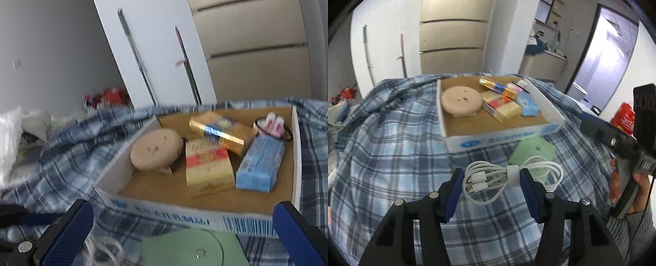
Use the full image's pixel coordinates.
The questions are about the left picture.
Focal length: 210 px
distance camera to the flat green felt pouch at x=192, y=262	6.8 inches
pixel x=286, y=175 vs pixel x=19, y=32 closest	pixel x=286, y=175
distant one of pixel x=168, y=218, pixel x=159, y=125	pixel x=159, y=125
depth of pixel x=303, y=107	10.8 inches
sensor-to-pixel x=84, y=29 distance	117.9 inches
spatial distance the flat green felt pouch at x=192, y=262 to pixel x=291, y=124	9.3 inches
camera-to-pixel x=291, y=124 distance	10.9 inches
